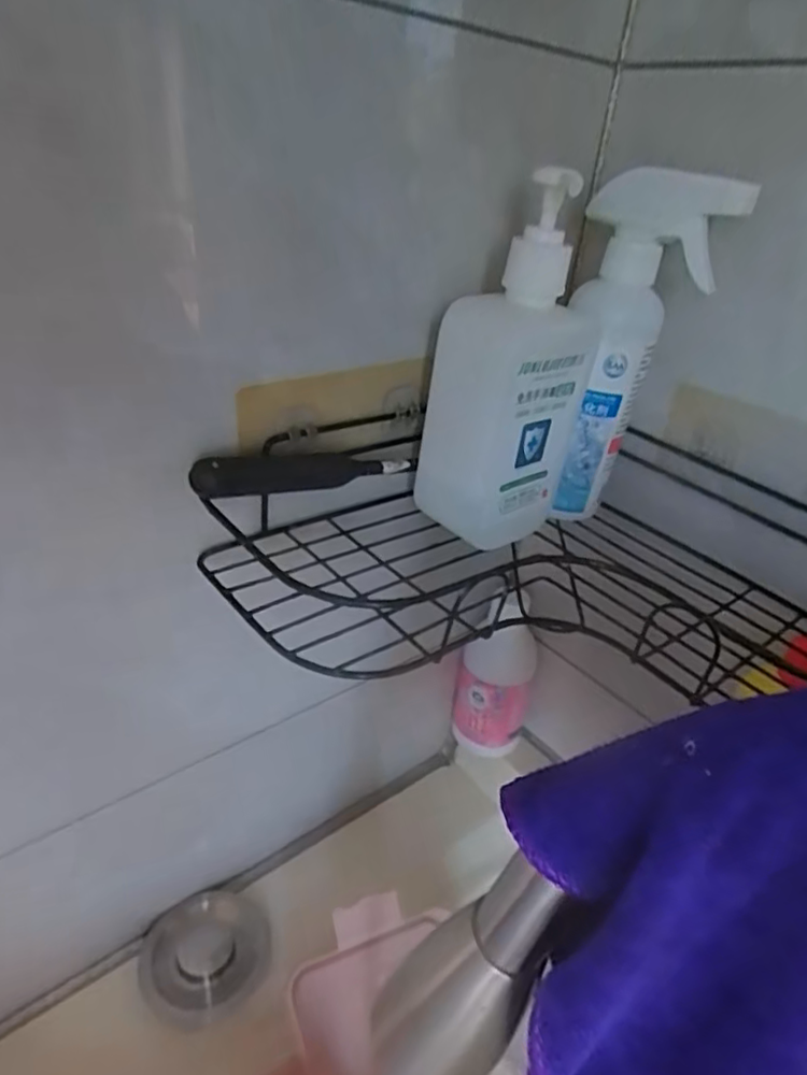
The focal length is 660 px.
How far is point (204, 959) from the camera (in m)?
0.437
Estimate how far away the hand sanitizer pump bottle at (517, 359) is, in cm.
37.4
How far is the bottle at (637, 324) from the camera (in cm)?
39.5
